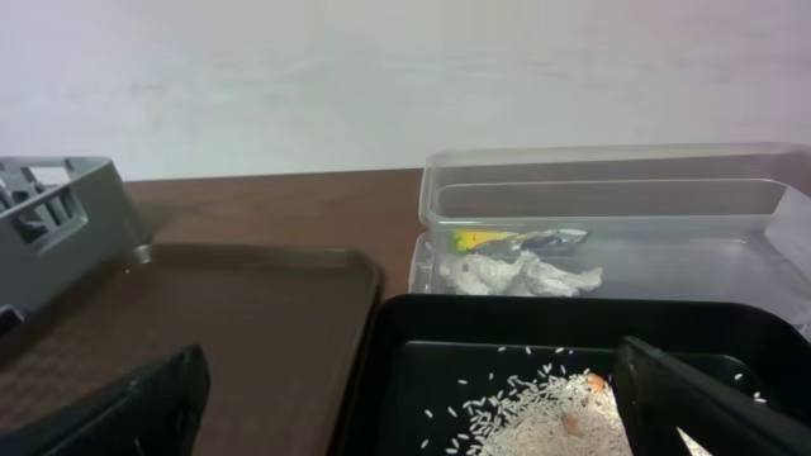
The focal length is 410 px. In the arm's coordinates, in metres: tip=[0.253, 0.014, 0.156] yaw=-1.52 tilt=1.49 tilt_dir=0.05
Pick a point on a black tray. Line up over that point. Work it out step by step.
Black tray: at (437, 336)
Where the gripper would land: below the image
Offset right in the image ~ 0.013 m
Offset up in the image ~ 0.168 m
Image right, in the arm's axes = (cos(yaw), sin(yaw)) = (cos(-1.52), sin(-1.52)) = (0.051, -0.999)
Image up, in the arm's axes = (-sin(yaw), cos(yaw)) = (0.999, 0.051)
Move = offset right * image right + offset up * image up = 0.013 * (0.051, -0.999) + 0.168 * (0.999, 0.051) = (0.168, -0.004) m
Target = tip + move = (0.253, 0.014) + (0.168, -0.004) = (0.421, 0.010) m
Distance to move = sqrt(0.168**2 + (-0.004)**2) = 0.168 m
Lined up before the move (within 0.02 m)? 0.168 >= 0.02, so no
